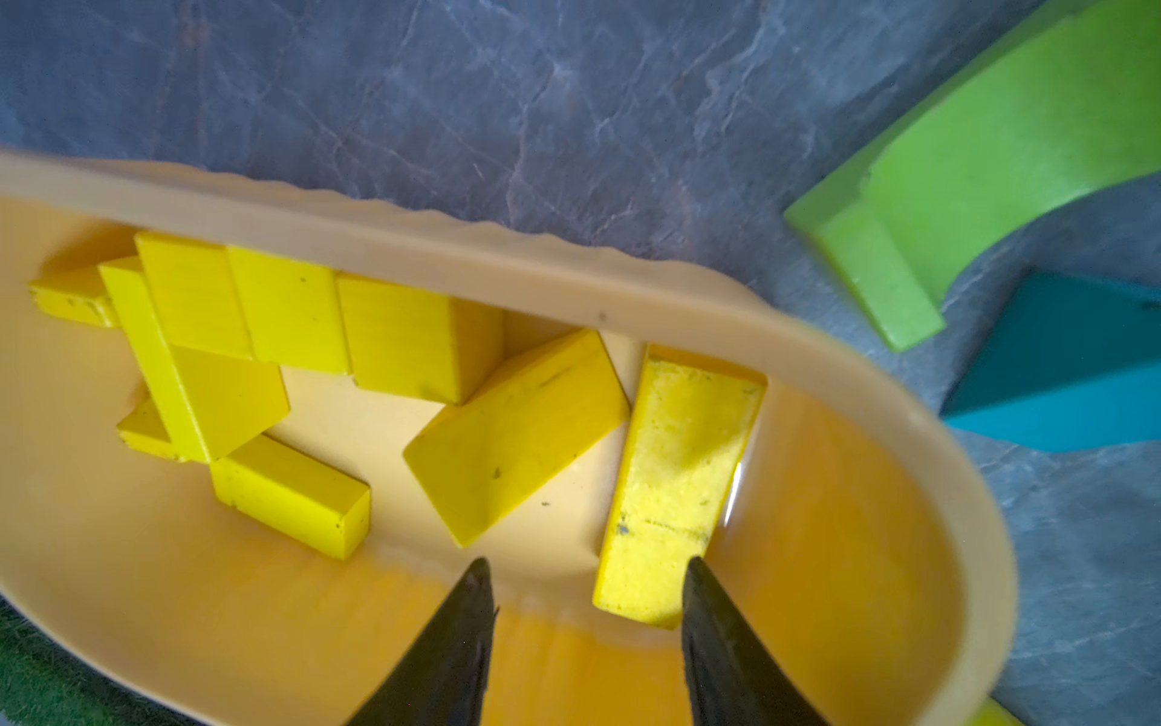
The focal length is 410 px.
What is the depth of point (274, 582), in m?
0.15
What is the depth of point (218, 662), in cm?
13.5
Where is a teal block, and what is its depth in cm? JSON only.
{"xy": [1058, 386], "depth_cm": 8.1}
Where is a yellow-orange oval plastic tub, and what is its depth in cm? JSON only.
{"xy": [901, 654], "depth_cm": 6.7}
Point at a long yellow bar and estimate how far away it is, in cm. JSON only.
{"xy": [699, 397], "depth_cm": 9.9}
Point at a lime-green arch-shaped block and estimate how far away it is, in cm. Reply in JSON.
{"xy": [1037, 129], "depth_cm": 7.2}
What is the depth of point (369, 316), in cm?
9.3
